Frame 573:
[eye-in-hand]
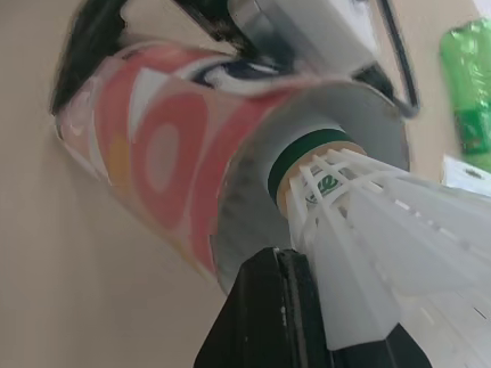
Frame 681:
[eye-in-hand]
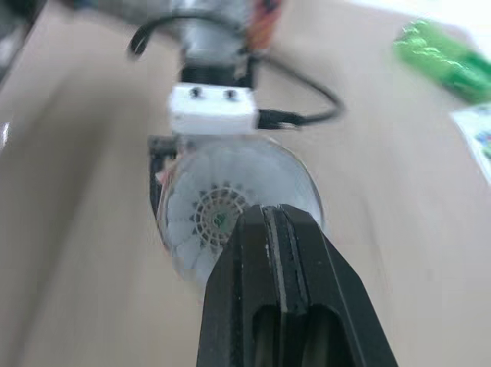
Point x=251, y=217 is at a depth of 7.8 cm.
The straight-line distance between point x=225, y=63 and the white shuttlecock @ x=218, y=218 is 13.0 cm.
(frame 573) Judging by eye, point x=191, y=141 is 11.8 cm from the camera.
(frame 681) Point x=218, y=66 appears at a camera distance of 21.5 cm.
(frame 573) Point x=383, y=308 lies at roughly 6.3 cm from the camera.
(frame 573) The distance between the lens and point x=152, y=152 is 13.4 cm.
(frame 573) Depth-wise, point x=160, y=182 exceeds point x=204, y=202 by 2.0 cm.
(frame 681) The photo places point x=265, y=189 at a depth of 13.9 cm.
